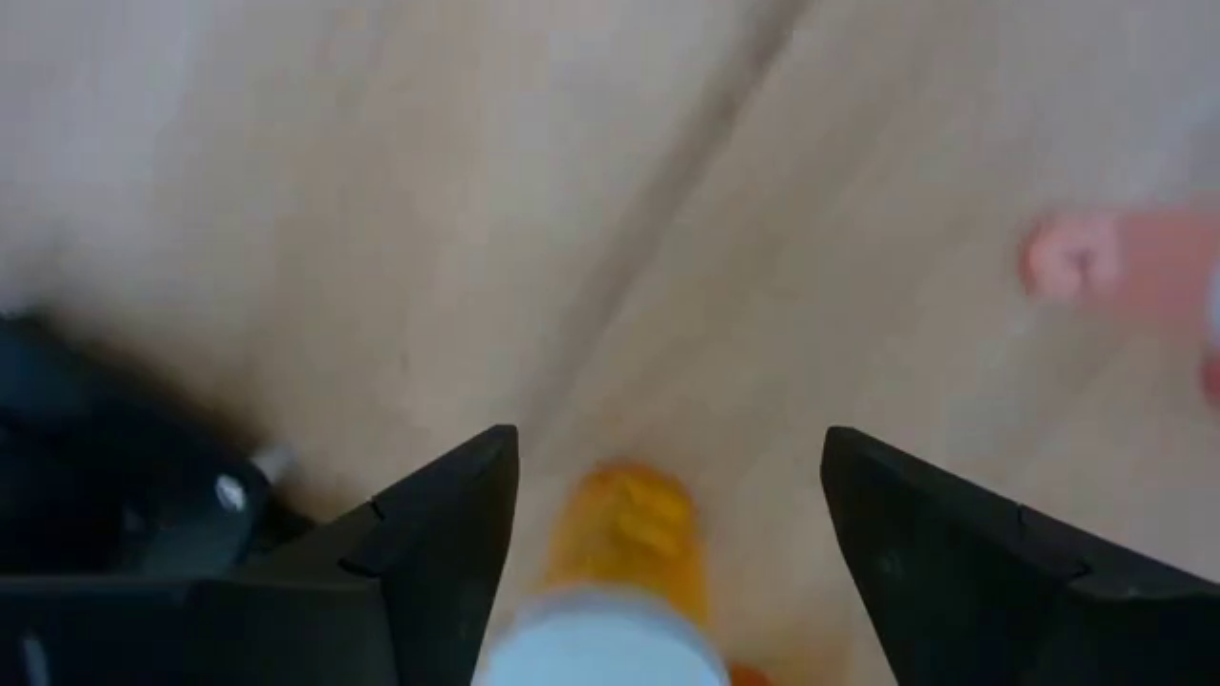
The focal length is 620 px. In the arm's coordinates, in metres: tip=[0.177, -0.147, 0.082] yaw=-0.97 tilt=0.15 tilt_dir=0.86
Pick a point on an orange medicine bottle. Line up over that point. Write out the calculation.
Orange medicine bottle: at (620, 530)
Going straight down, the gripper lands at: (663, 384)
Offset right in the image ≈ -0.010 m
Offset up in the image ≈ -0.027 m
Image right, in the arm's axes = (cos(yaw), sin(yaw)) = (cos(-0.97), sin(-0.97)) = (0.565, -0.825)
Image up, in the arm's axes = (-sin(yaw), cos(yaw)) = (0.825, 0.565)
Move = offset right × image right + offset up × image up = -0.010 × (0.565, -0.825) + (-0.027) × (0.825, 0.565) = (-0.028, -0.007) m
Target = tip + move = (0.177, -0.147) + (-0.028, -0.007) = (0.149, -0.154) m
Distance to move = √((-0.028)² + (-0.007)²) = 0.029 m
Lined up before moving (within 0.02 m)? 0.029 ≥ 0.02, so no
